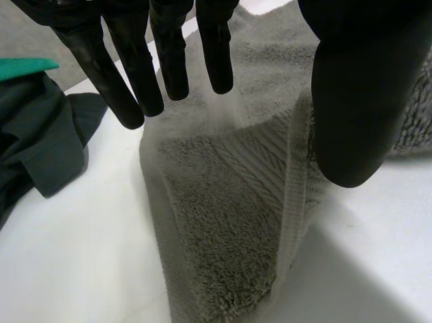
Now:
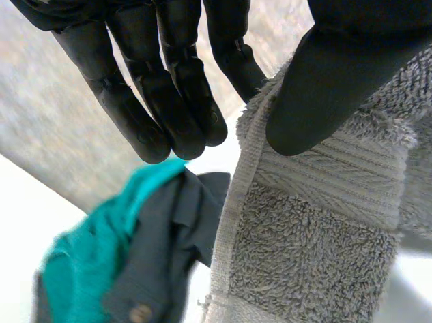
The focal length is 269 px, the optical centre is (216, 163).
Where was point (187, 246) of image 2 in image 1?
[12, 162]
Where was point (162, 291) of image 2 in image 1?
out of view
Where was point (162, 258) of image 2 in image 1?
out of view
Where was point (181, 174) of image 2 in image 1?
[36, 79]
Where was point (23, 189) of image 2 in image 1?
out of view
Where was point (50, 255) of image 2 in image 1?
out of view
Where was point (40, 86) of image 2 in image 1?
out of view
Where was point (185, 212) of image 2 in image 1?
[24, 122]
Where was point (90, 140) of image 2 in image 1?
out of view
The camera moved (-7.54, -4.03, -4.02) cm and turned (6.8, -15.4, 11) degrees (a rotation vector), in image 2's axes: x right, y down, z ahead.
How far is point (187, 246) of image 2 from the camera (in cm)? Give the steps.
In image 1: (12, 162)
Lens distortion: small
Without the rotation = (12, 162) rotated by (-6.8, 15.4, -11) degrees = (112, 220)
Shift in x = 112 - 187 = -75 px
Pixels from centre = 112 - 216 = -104 px
Depth = (focal length * move right - pixels from centre * move ahead) / shift = (269 * (-7.54) - (-104) * (-4.02)) / (-75) = (-2028.26 - 418.08) / (-75) = -2446.34 / (-75) = 32.6 cm
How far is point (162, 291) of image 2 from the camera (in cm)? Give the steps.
In image 1: out of view, so can't triangulate
Depth: about 28.7 cm
